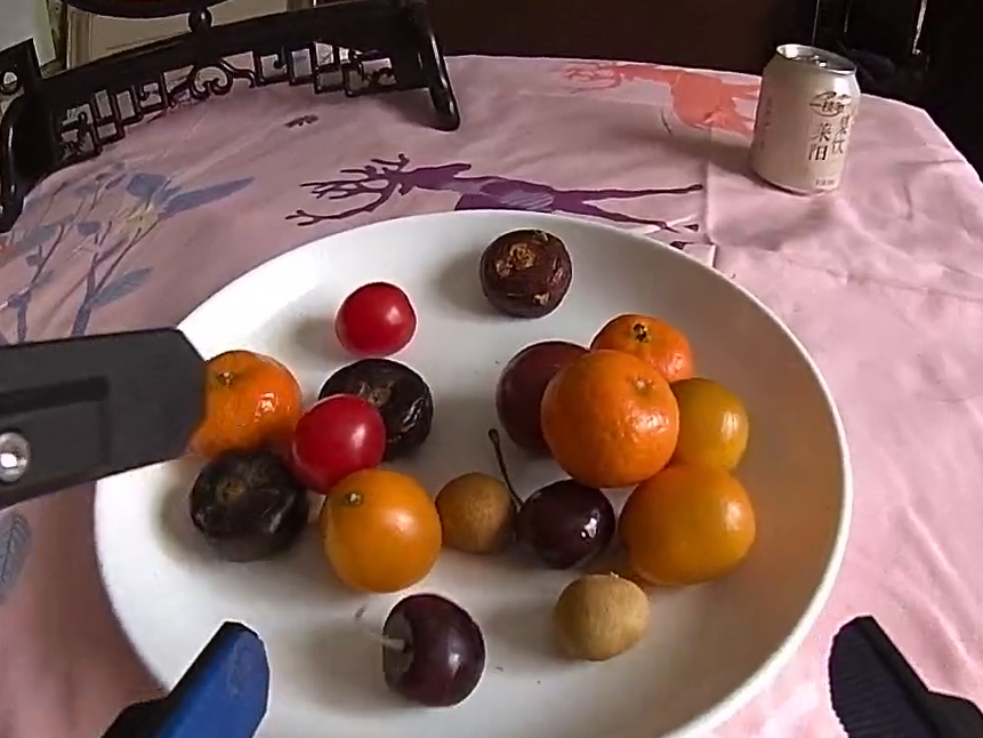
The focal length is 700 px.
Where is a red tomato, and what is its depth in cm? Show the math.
Position in the image: (376, 321)
Endpoints: (336, 319), (415, 319)
Apparent size = 415 - 336 = 79 px
True size ≈ 3.2 cm
Depth = focal length · true size / apparent size = 700 · 3.2 / 79 = 28.4 cm
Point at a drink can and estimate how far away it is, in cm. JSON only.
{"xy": [800, 120], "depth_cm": 38.7}
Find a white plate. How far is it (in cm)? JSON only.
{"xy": [547, 723], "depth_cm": 17.7}
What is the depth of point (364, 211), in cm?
37.7
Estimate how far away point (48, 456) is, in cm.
6.4
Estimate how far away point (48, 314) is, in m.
0.324
